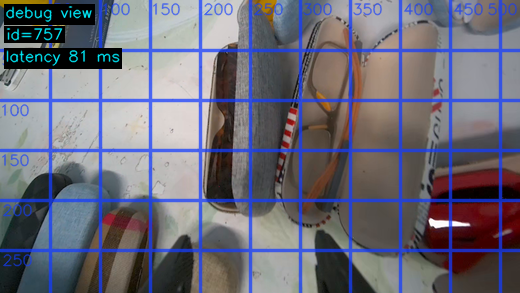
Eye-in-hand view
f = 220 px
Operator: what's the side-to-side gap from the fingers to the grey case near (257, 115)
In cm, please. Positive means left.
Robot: -0.2
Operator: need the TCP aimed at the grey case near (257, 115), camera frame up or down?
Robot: up
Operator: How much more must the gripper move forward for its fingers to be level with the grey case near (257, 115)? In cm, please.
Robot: 7.4
